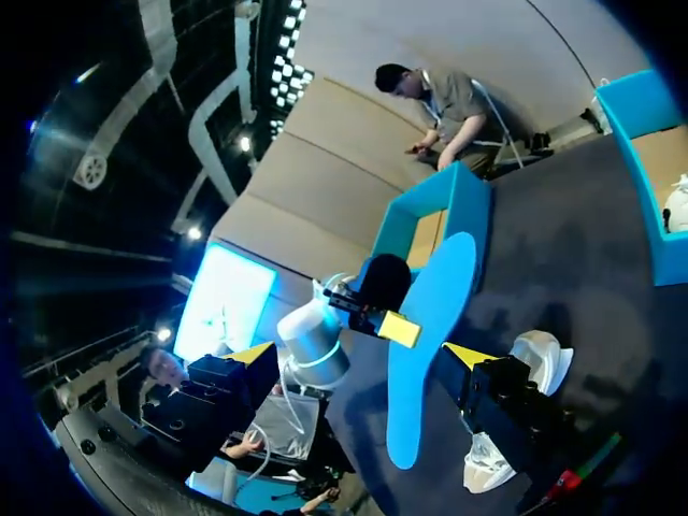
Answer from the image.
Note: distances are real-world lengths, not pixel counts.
distance point column 438, row 129 and point column 474, row 167
Roughly is fine. Write numbers in words.
Thirty-six centimetres.

Point column 474, row 167 closer than point column 300, row 154?
Yes.

Need depth of point column 436, row 120 from the camera. Roughly is fine. Write numbers in words.
One hundred twelve centimetres.

the depth at point column 225, row 296? Roughly is fine. Write numbers in words.
One hundred sixty centimetres.

